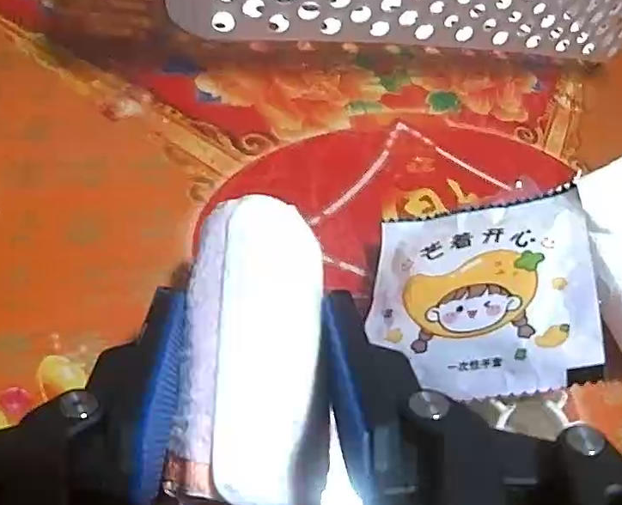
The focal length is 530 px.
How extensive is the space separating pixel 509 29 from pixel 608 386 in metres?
0.191

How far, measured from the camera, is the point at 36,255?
16.7 cm

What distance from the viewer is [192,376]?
0.107 meters

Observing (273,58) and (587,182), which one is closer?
(587,182)

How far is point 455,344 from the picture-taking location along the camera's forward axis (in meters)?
0.146

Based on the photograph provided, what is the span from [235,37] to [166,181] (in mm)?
85

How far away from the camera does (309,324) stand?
121mm

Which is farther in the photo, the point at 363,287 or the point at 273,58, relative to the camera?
the point at 273,58

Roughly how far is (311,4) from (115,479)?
0.217m

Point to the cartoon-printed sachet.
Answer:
[490, 303]

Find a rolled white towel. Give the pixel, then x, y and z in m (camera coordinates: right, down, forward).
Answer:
(266,355), at (-0.009, 0.022, 0.112)

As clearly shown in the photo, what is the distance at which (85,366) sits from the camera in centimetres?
15.2

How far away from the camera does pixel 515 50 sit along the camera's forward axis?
27.8 centimetres

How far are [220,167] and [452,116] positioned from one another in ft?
0.401

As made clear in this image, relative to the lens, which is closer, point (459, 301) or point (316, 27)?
point (459, 301)

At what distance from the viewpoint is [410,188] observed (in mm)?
221

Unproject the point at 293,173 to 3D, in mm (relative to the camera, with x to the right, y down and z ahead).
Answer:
(-7, -32, 212)

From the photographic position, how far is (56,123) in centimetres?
19.9

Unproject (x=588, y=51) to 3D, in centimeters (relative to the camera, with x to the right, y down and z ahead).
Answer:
(18.3, -12.0, 29.2)
